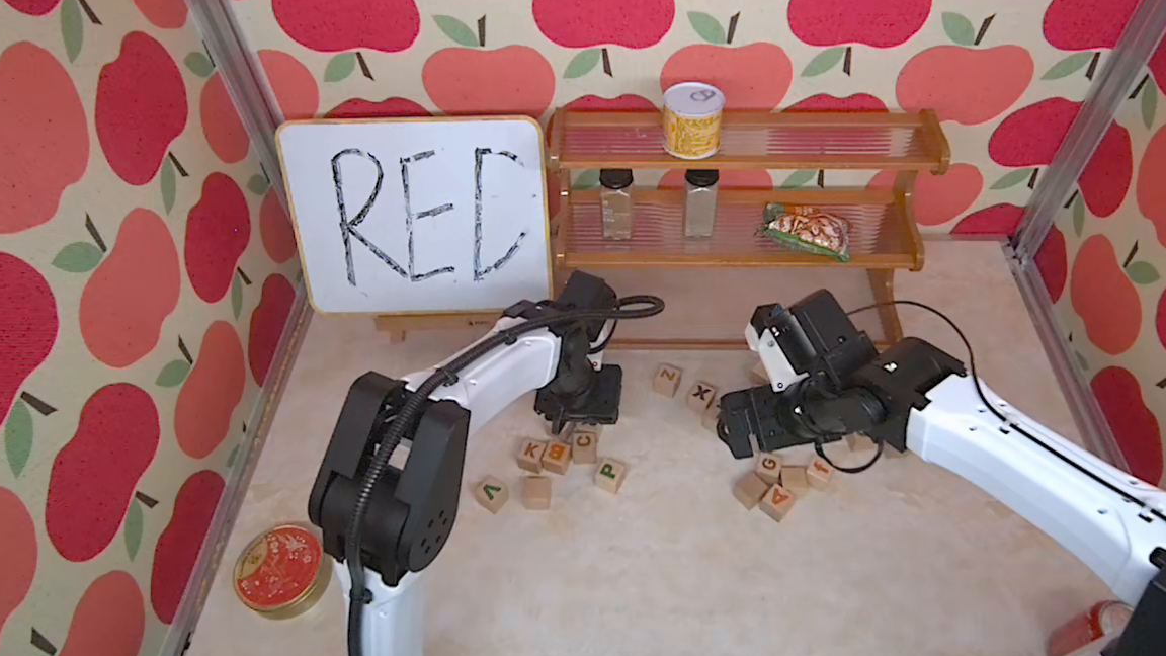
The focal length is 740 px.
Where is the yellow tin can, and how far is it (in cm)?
(693, 115), 87.7 cm
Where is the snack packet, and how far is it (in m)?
(828, 231), 0.954 m
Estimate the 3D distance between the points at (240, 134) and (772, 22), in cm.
76.5
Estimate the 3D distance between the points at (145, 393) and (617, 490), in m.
0.56
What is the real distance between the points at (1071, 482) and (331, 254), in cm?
90.9
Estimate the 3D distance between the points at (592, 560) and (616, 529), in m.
0.05
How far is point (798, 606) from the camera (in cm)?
85.9
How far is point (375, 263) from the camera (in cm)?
103.0
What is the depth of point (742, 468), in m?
0.97
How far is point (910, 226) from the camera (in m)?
1.01
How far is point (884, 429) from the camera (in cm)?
58.9
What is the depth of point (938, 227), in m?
1.24
